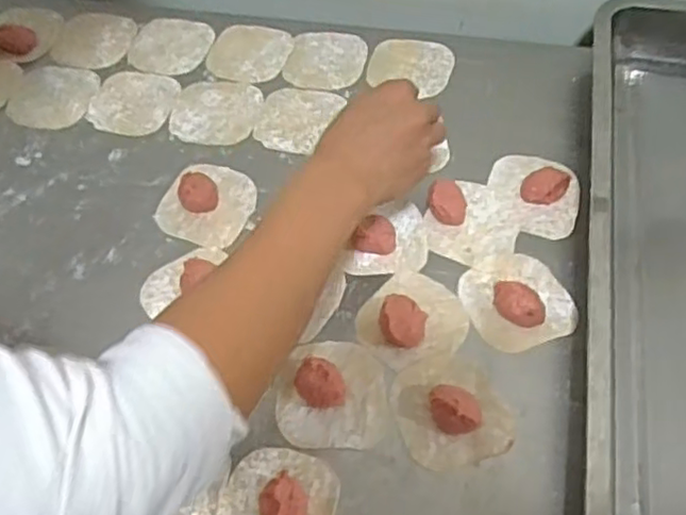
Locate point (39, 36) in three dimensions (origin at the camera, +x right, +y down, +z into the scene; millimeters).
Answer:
(-309, -225, 711)

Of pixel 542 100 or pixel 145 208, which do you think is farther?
pixel 542 100

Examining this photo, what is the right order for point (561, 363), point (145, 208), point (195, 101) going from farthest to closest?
point (195, 101)
point (145, 208)
point (561, 363)

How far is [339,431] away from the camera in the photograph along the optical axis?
491 mm

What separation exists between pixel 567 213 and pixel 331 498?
302mm

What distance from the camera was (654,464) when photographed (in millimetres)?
474

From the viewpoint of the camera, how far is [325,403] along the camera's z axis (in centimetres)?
49.7

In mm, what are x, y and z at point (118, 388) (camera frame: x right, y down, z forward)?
(-95, 56, 295)

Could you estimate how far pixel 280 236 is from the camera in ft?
1.307

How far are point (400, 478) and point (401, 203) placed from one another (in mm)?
230

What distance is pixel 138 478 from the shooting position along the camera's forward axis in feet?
0.955

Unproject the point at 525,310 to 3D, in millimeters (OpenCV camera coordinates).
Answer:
(137, 39, 518)

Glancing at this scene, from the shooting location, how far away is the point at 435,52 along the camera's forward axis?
2.257ft

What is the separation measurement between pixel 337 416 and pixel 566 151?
13.19 inches

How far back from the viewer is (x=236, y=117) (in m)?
0.655

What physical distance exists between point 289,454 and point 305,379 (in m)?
0.053

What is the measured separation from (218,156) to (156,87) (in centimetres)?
10.6

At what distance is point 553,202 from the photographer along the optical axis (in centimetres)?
58.9

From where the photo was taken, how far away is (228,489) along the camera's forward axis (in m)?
0.472

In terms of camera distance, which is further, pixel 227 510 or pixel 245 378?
pixel 227 510

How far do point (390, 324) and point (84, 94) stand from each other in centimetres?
38.5

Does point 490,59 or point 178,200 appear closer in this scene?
point 178,200

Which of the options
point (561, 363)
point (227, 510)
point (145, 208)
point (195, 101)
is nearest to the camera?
point (227, 510)
